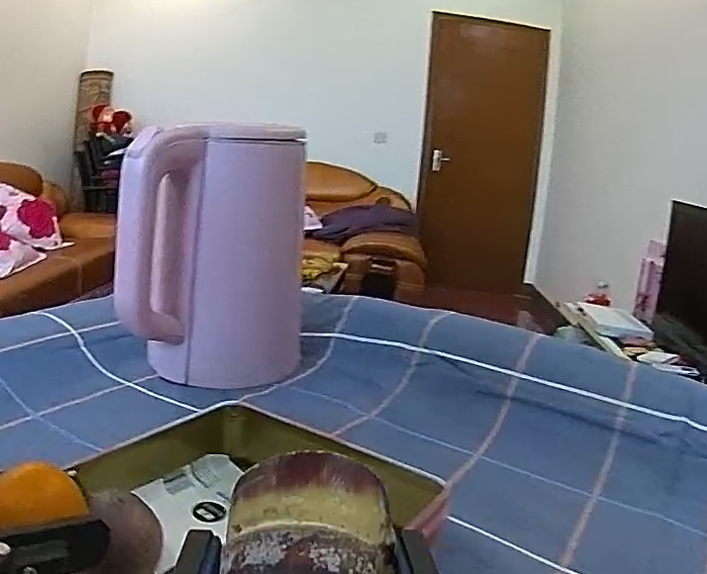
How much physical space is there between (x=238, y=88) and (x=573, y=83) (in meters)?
2.343

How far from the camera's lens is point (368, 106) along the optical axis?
4245 mm

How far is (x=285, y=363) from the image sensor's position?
1.696ft

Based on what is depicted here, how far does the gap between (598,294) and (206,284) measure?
2360mm

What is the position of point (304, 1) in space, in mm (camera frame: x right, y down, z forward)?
(-311, -2111, 4111)

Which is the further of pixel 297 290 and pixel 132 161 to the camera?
pixel 297 290

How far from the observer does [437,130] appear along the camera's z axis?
14.062 ft

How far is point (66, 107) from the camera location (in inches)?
157.21

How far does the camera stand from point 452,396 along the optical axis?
47.2cm

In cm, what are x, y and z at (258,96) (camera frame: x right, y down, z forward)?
(-65.3, -139.7, 423.5)

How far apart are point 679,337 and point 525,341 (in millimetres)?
1672

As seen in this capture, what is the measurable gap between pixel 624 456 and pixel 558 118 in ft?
13.667

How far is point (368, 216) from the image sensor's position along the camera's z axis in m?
3.693

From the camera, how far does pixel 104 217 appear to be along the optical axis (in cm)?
354.1

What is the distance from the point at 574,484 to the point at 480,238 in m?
4.158

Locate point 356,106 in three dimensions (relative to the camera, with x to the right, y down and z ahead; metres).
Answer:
(0.041, -1.302, 4.244)

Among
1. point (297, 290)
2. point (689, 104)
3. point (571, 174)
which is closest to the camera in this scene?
point (297, 290)

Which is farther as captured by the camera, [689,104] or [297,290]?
[689,104]

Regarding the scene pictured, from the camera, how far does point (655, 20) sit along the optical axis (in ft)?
8.169

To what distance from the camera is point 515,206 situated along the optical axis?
172.45 inches

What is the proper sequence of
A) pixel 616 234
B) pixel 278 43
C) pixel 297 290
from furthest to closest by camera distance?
pixel 278 43 > pixel 616 234 > pixel 297 290
